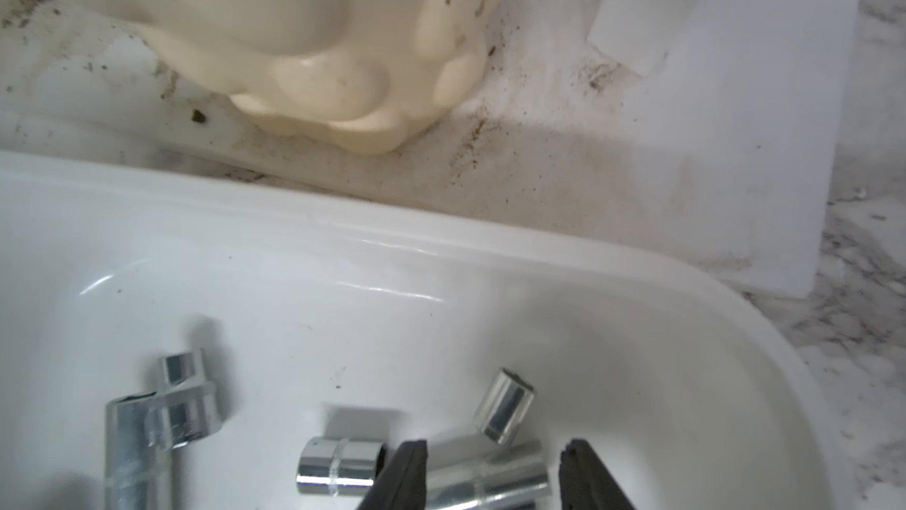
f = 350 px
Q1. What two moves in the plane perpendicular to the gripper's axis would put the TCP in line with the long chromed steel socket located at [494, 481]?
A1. 0.3 centimeters to the right and 2.5 centimeters down.

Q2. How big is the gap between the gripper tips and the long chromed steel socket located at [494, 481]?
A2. 2.9 centimeters.

